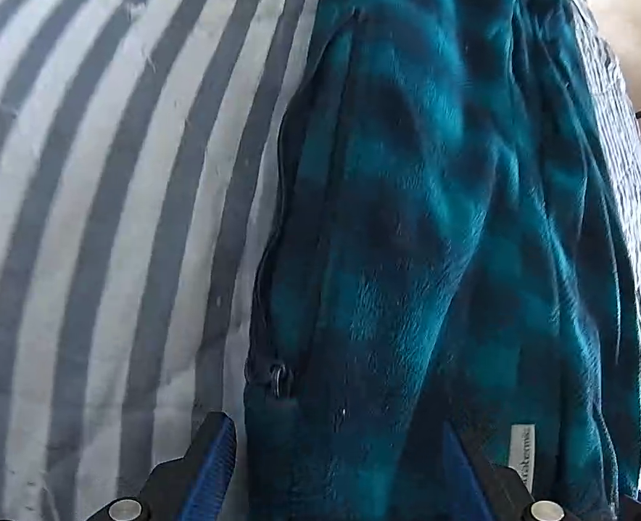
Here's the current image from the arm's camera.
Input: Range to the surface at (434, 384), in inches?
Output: 6.1 in
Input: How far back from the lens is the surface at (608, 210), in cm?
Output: 26.6 cm
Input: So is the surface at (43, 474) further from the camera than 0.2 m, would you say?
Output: nope
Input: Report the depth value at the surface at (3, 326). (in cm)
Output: 10.5 cm
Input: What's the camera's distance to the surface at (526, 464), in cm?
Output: 15.9 cm
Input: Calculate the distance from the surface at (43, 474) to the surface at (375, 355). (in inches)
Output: 4.2 in
